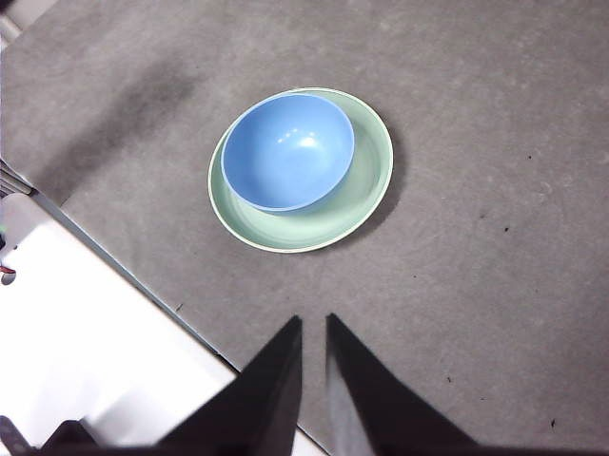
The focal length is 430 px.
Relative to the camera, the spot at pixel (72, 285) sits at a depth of 47.8 centimetres.
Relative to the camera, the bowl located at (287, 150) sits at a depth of 47.0 centimetres.
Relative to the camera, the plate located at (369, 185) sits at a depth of 44.5 centimetres.
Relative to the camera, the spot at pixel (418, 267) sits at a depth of 40.6 centimetres.
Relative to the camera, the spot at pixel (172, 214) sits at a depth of 49.0 centimetres.
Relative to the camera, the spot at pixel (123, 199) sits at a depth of 51.2 centimetres.
